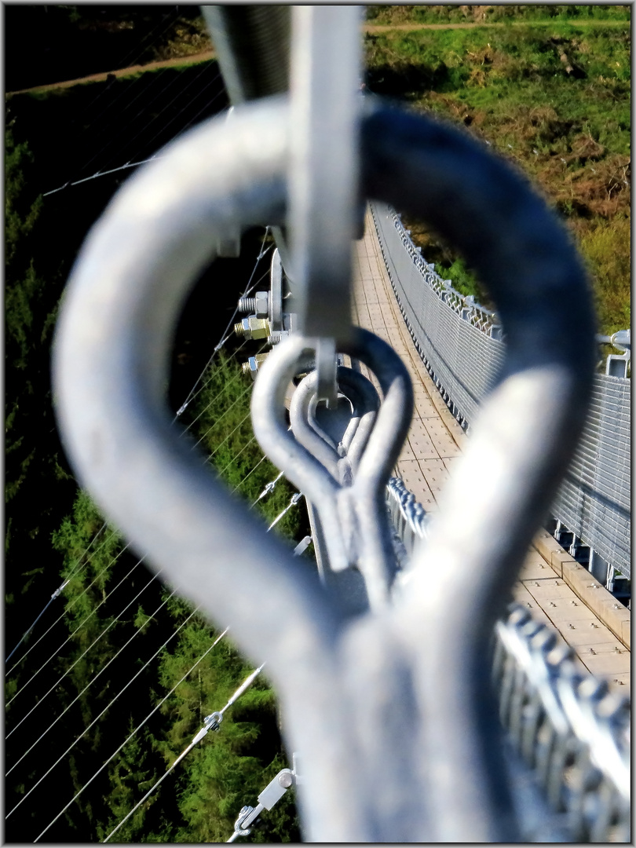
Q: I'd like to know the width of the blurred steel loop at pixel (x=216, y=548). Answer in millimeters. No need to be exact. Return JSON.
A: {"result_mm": 92}
